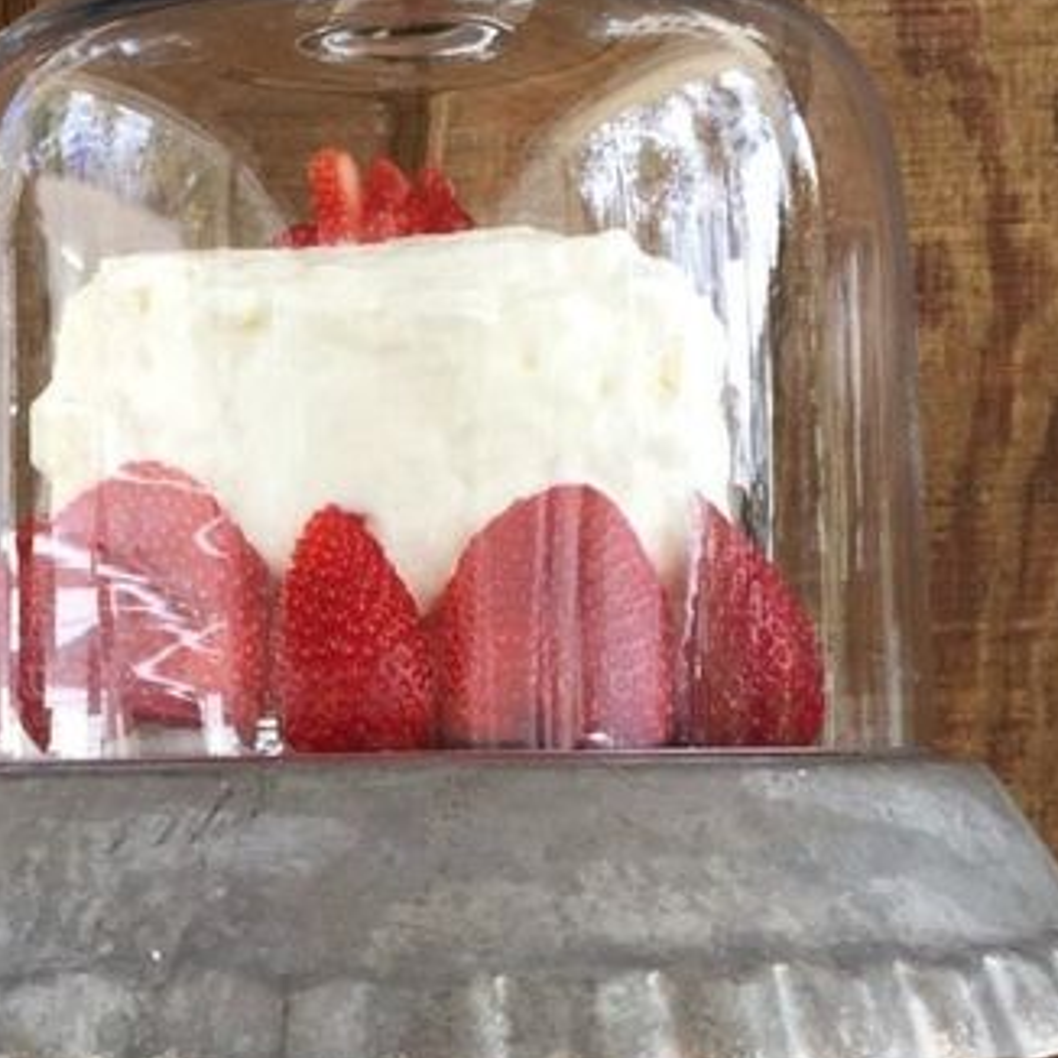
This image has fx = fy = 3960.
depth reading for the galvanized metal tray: 57.2 cm
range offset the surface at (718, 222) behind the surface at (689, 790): 11.6 cm
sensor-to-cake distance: 62.1 cm
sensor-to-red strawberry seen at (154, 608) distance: 64.7 cm
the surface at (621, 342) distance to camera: 63.3 cm
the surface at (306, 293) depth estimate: 62.6 cm
